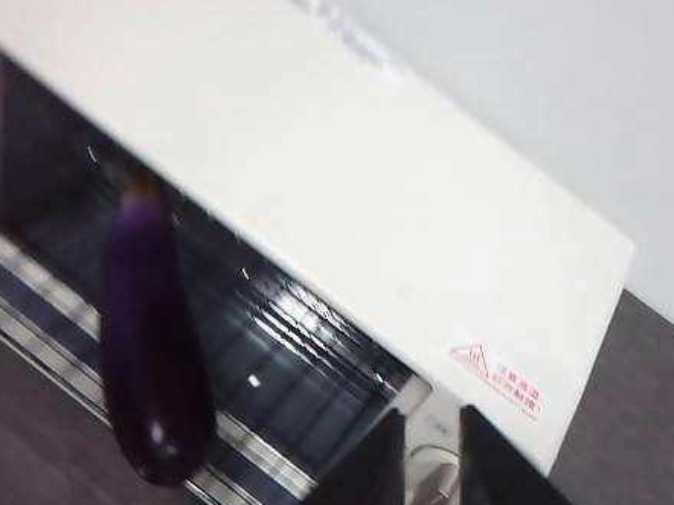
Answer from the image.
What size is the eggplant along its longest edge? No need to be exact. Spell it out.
Seven inches.

